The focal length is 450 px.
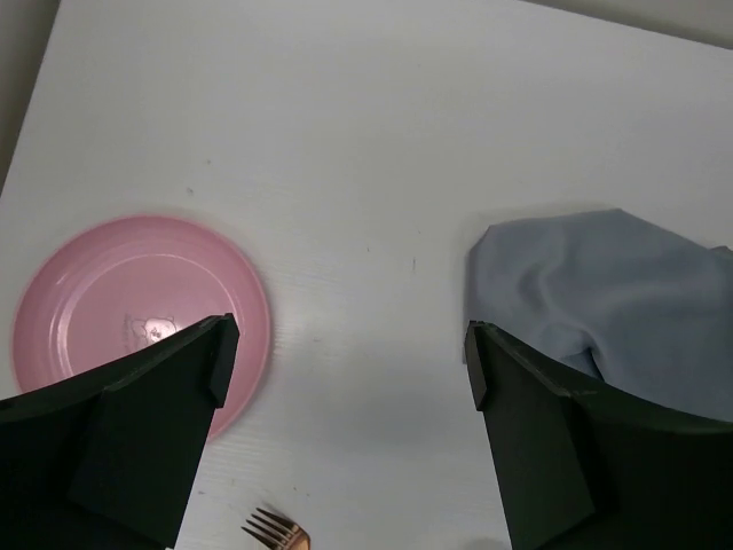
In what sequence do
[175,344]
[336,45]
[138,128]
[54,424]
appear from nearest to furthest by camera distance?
[54,424] → [175,344] → [138,128] → [336,45]

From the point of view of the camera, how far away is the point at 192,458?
4.83 inches

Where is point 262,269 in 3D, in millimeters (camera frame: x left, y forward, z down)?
(92, 402, -8)

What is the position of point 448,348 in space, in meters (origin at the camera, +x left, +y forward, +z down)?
(-0.075, 0.411, 0.064)

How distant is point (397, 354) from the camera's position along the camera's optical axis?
404mm

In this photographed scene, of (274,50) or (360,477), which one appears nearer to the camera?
(360,477)

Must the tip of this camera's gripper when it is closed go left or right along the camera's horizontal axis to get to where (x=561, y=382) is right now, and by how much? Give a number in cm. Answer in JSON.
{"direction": "right", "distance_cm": 4.6}

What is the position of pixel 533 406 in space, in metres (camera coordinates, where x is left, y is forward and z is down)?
(-0.036, 0.097, 0.027)

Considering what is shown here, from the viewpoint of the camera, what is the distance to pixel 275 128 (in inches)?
16.74

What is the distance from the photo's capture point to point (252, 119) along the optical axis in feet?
1.391

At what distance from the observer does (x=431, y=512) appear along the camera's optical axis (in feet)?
1.266

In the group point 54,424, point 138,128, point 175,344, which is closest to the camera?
point 54,424

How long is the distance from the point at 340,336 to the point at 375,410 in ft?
0.235

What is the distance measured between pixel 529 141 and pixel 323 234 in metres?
0.233

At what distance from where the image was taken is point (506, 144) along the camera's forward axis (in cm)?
45.3

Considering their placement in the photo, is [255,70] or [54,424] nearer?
[54,424]

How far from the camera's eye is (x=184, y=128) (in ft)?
1.359

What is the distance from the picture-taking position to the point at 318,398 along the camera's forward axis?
39.0 cm

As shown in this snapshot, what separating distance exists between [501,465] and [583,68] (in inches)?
19.61

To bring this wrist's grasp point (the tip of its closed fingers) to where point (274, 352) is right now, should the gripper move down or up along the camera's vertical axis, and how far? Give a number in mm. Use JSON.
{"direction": "down", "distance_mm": 47}

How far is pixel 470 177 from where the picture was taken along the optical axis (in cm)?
44.2

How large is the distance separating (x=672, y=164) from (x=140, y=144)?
538 mm

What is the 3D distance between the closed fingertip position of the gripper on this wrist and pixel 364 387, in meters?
0.259

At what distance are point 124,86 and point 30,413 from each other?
433 millimetres

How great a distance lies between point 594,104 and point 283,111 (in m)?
0.328

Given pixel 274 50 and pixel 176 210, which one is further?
pixel 274 50

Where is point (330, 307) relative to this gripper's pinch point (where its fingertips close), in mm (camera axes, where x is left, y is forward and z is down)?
(26, 255, 9)
